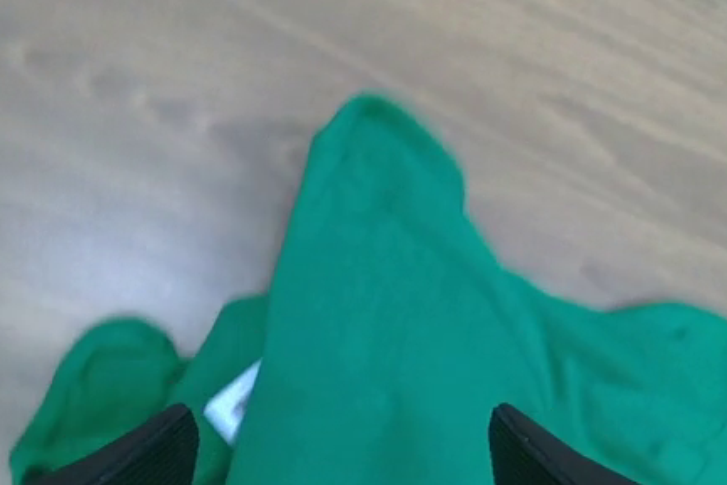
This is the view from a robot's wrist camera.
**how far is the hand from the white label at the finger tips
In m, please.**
0.130 metres

